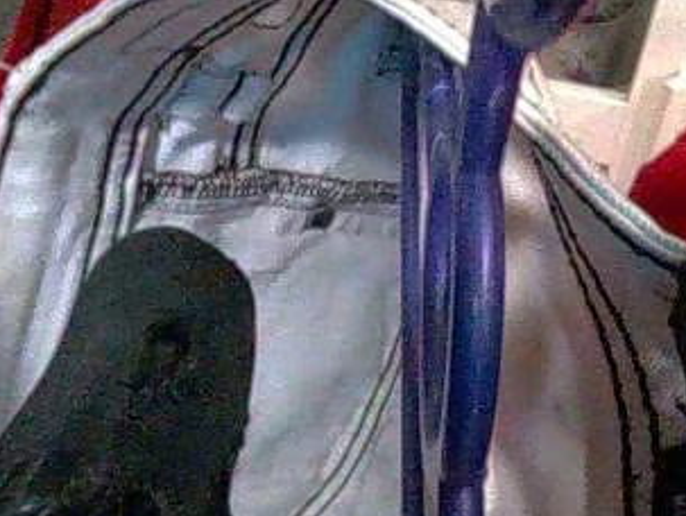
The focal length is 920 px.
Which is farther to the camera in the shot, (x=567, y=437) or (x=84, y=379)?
(x=567, y=437)

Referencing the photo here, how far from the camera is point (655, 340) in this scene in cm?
11.3

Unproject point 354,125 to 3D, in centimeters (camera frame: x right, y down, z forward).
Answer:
(0.2, -2.7, 18.8)

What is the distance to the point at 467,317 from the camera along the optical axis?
9.7cm

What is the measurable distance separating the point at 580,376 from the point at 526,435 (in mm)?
11

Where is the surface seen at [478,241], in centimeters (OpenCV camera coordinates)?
(1.4, -0.2, 9.6)

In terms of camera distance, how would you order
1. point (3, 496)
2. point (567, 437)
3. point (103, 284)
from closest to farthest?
point (3, 496) → point (103, 284) → point (567, 437)

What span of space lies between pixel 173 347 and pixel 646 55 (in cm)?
63.5

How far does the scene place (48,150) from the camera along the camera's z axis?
0.185 meters

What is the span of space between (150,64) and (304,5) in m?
0.032

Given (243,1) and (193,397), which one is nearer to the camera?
(193,397)

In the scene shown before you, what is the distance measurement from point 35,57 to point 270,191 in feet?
0.188

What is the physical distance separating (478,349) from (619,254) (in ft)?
0.090

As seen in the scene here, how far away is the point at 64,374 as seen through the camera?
7.5 cm

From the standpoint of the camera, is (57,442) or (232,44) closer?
(57,442)

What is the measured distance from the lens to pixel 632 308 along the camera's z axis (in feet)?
0.374

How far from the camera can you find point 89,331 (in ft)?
0.262

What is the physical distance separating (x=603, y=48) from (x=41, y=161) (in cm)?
56.8

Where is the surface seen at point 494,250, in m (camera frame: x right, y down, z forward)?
(0.016, -0.001, 0.097)

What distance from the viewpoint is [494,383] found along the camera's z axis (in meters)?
0.098

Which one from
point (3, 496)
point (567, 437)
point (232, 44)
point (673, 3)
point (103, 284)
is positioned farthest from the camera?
point (673, 3)

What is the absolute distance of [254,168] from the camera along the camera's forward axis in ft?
0.645

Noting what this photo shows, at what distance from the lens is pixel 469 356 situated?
3.87 inches
